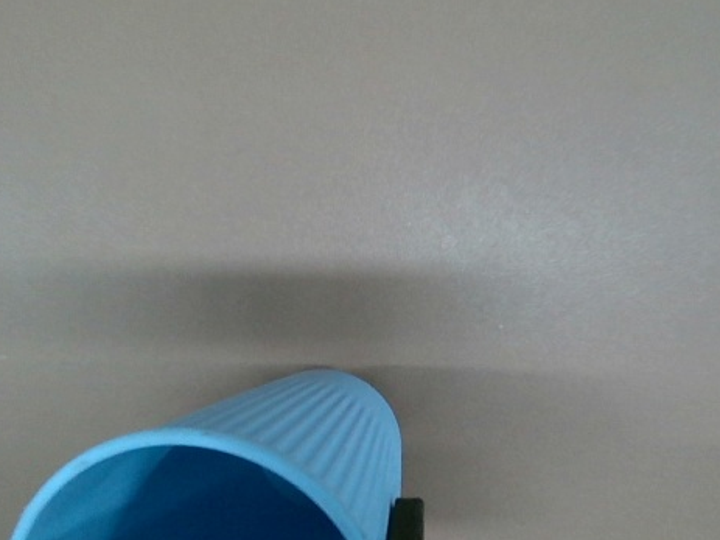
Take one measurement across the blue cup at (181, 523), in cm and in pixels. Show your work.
Actual size ≈ 8.0 cm
Edge pixels: (18, 521), (387, 526)
Size in pixels = √((387 − 18)² + (526 − 521)²) = 369 px
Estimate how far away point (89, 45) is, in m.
0.23
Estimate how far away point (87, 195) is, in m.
0.23
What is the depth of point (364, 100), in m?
0.23
